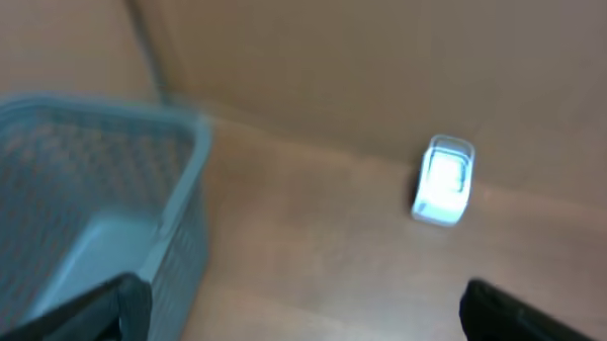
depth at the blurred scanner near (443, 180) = 0.62 metres
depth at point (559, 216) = 0.66 metres
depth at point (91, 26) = 0.62 metres
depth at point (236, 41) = 0.68 metres
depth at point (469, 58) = 0.55 metres
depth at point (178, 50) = 0.74 metres
